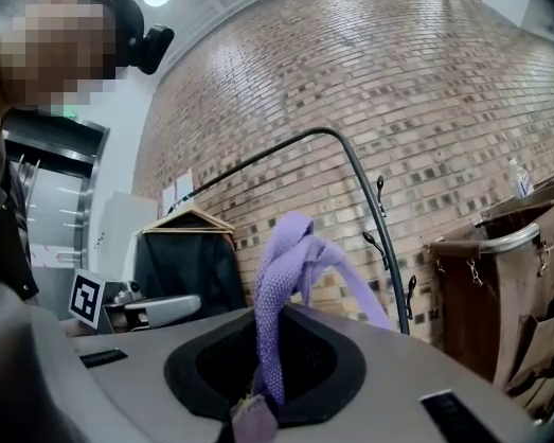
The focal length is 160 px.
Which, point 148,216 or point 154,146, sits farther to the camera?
point 154,146

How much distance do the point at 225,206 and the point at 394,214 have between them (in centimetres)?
87.9

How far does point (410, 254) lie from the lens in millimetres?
530

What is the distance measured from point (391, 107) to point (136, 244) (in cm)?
139.5

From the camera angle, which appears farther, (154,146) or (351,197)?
(154,146)

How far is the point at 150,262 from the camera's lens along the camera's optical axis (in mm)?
562

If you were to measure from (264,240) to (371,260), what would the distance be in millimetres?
499

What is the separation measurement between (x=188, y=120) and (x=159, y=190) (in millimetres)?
764

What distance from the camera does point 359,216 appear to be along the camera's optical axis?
633 mm

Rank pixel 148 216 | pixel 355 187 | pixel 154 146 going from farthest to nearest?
pixel 154 146 > pixel 148 216 > pixel 355 187

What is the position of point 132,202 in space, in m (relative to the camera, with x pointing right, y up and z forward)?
(-1.315, 0.167, 1.158)

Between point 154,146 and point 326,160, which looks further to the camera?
point 154,146

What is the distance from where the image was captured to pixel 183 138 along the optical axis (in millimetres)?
1290

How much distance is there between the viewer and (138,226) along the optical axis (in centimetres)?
115.4

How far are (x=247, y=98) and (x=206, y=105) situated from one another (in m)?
0.527

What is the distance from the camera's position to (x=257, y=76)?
1.006 m

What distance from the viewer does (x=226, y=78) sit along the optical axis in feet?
3.898

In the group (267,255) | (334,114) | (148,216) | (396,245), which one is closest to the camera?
(267,255)

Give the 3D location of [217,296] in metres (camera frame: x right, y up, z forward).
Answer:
(-0.276, -0.351, 0.686)

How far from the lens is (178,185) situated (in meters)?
1.191

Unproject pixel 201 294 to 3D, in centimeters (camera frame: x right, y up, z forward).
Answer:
(-33.2, -32.4, 63.6)

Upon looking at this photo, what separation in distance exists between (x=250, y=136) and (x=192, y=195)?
513 mm

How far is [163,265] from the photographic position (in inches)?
23.16
